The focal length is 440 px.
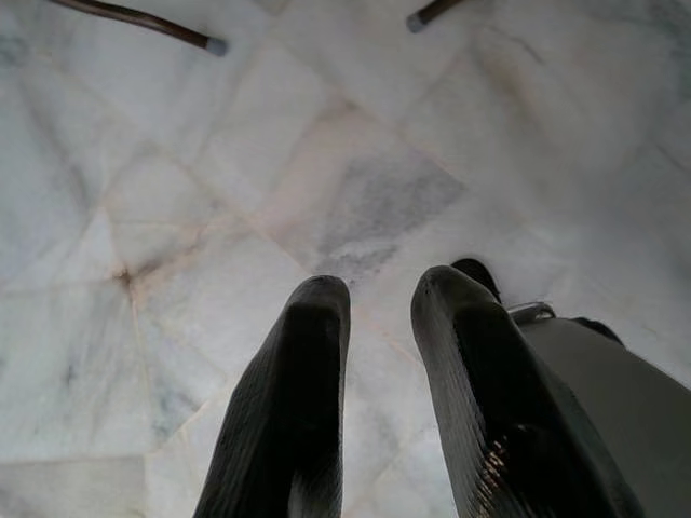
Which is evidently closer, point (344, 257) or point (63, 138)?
point (344, 257)

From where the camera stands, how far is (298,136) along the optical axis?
704mm

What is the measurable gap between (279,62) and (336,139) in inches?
6.57

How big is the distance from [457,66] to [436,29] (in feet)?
0.21

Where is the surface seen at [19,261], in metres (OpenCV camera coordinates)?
(-0.642, 0.009, 0.844)

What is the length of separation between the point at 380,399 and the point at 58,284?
638 millimetres

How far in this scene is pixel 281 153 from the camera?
711 mm

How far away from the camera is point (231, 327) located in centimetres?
72.9

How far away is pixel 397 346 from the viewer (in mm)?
669

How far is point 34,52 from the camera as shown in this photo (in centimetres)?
85.8

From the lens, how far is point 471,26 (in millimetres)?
641

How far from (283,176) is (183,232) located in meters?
0.20

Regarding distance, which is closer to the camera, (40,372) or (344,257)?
(344,257)

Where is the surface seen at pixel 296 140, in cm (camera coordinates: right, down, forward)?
(-8.6, -18.8, 70.4)

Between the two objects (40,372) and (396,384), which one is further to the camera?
(40,372)

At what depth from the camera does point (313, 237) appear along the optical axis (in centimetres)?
69.7

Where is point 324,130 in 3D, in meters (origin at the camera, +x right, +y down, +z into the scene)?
(-0.040, -0.202, 0.693)

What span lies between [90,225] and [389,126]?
57.7cm

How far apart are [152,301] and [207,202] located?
20.2 centimetres

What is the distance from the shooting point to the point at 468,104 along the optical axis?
642 mm

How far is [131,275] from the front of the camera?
2.549 ft
